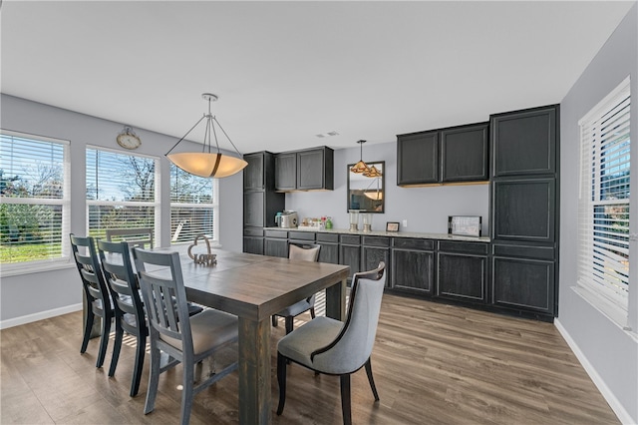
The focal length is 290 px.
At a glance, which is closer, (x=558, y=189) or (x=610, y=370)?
(x=610, y=370)

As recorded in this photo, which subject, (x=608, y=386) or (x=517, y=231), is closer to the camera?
(x=608, y=386)

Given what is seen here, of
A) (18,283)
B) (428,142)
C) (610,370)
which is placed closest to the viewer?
(610,370)

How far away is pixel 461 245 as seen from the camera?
150 inches

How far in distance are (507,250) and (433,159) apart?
1.56 metres

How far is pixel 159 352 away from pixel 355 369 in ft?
4.21

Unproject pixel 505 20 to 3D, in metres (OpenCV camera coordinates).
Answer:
(1.19, -1.23, 1.84)

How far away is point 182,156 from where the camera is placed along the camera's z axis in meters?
2.54

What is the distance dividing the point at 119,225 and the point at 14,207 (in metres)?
1.08

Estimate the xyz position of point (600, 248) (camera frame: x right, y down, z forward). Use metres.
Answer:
(2.21, 0.29, 2.26)

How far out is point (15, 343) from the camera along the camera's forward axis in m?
2.71

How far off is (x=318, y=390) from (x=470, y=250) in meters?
2.71

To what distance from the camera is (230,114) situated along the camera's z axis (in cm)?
358

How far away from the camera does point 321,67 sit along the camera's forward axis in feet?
8.01

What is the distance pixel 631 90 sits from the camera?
1.76m

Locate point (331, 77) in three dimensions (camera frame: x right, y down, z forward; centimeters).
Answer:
(11, -123, 262)

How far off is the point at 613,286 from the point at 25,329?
531cm

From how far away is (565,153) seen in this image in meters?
2.99

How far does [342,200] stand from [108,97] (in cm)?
373

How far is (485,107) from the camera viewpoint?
332 cm

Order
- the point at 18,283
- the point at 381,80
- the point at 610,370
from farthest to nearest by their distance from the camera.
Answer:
1. the point at 18,283
2. the point at 381,80
3. the point at 610,370

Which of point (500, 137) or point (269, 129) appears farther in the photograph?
point (269, 129)

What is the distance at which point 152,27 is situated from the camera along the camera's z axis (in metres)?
1.93
